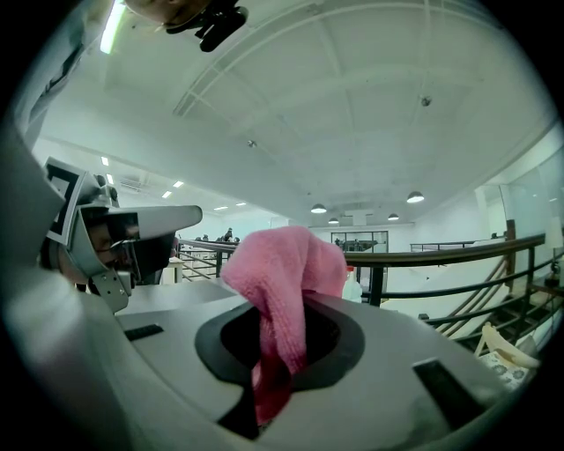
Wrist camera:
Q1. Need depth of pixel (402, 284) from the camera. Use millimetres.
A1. Roughly 5019 millimetres.

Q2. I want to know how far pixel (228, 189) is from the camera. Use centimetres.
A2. I'd say 319.7 centimetres.

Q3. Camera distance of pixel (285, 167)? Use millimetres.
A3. I'd say 4087 millimetres.

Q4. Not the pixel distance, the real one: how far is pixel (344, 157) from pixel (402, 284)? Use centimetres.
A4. About 673.3 centimetres, straight-line.

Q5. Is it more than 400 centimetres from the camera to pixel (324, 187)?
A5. yes

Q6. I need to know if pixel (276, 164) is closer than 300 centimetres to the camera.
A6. no

